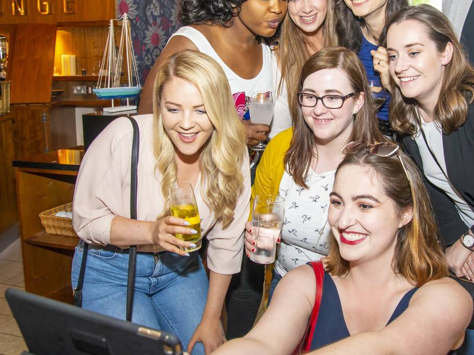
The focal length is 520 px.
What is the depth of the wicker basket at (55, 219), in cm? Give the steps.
Edges: (39, 217), (72, 217)
True span ≈ 18.7 cm
Span in pixels = 72 - 39 = 33 px
Depth = focal length · true span / span in pixels = 520 · 18.7 / 33 = 294.7 cm
